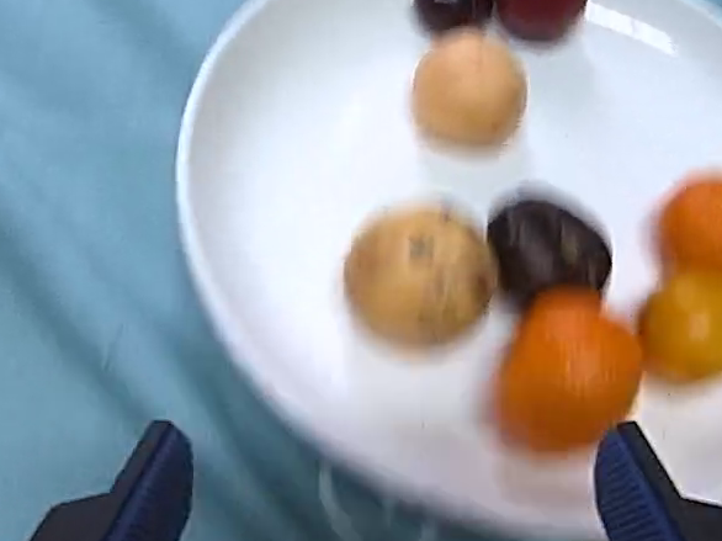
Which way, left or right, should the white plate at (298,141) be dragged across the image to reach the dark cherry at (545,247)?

right

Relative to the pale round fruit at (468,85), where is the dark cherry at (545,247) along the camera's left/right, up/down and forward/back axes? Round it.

right: 1 in, down: 2 in, back: 1 in

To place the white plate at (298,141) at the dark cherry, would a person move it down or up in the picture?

down

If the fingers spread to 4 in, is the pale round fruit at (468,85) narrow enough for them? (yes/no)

yes

